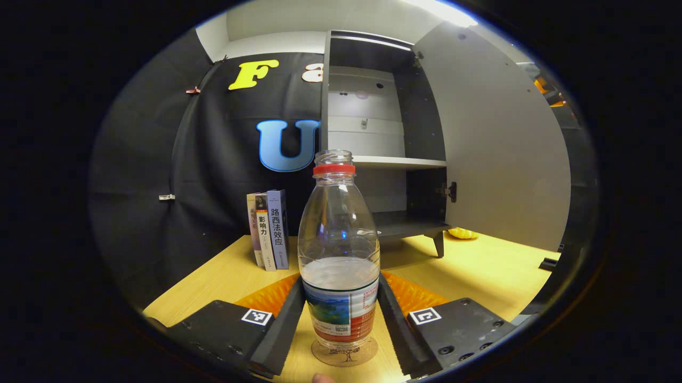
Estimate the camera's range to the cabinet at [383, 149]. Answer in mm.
It's about 690 mm away.
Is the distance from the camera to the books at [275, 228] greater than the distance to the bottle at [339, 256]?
yes
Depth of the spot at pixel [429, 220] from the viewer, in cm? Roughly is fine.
Depth: 47 cm.
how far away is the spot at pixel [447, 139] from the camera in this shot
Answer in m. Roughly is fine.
It's 0.40 m away.
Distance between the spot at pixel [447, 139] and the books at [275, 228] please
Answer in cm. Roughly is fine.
56 cm or so.
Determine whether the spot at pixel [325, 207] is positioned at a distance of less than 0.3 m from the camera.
yes
